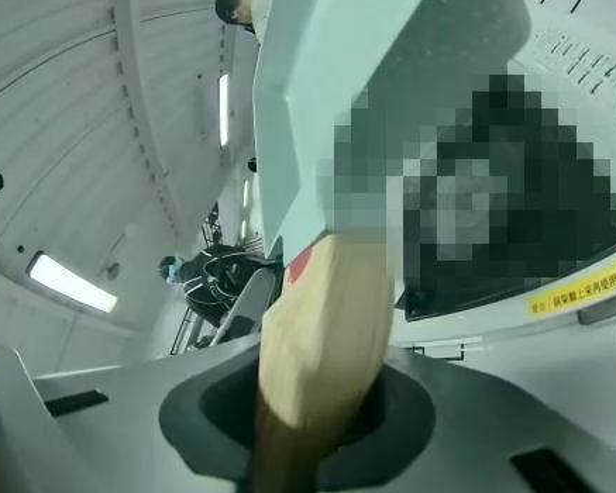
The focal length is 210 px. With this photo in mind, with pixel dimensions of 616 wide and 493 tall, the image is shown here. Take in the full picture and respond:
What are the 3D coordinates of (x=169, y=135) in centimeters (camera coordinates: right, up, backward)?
(-212.3, 165.8, -260.3)

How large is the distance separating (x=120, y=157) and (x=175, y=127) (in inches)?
45.42

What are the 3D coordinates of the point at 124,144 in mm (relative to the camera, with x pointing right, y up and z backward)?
(-2180, 1162, -1831)

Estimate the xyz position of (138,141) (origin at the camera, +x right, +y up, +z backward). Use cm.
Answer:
(-217.1, 129.8, -204.5)

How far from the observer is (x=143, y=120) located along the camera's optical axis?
1.811 meters

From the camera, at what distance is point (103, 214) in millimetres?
1891

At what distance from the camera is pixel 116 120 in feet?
5.060

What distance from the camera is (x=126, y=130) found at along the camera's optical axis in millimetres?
1752

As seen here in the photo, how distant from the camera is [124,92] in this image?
4.778ft

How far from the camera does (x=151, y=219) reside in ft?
9.752

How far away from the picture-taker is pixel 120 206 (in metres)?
2.156

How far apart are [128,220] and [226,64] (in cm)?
336.7

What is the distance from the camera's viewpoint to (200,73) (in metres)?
2.576

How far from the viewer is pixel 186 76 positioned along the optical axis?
7.546ft
